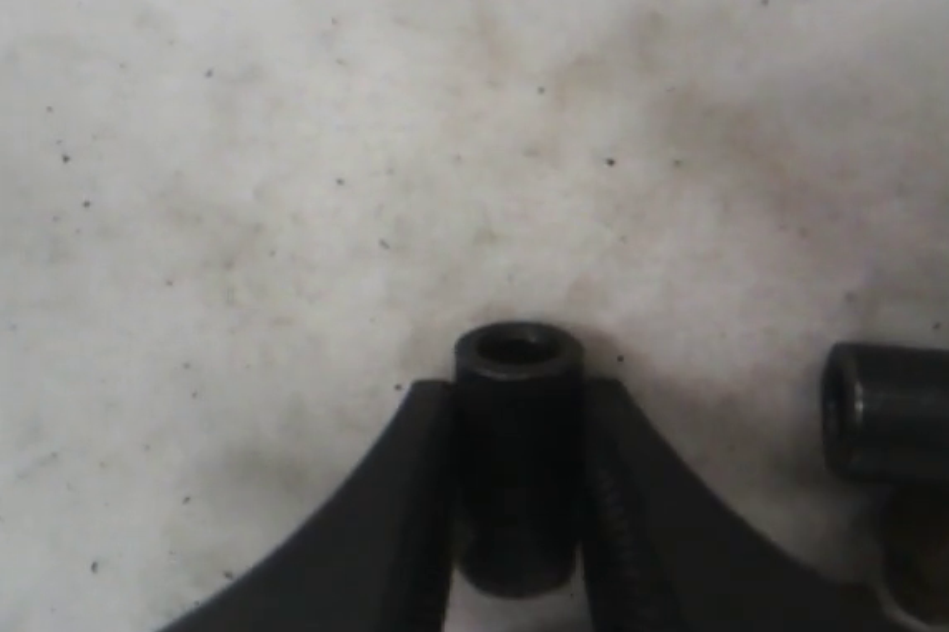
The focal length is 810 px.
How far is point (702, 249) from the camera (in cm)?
11.3
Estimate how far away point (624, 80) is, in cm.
11.0
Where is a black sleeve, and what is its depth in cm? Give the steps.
Position in the image: (515, 450)
Edge pixels: (519, 322), (519, 597)
Apparent size = 597 - 322 = 275 px
Physical size ~ 3.6 cm
Distance = focal length * physical size / apparent size = 810 * 3.6 / 275 = 10.6 cm
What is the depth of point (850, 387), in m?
0.100
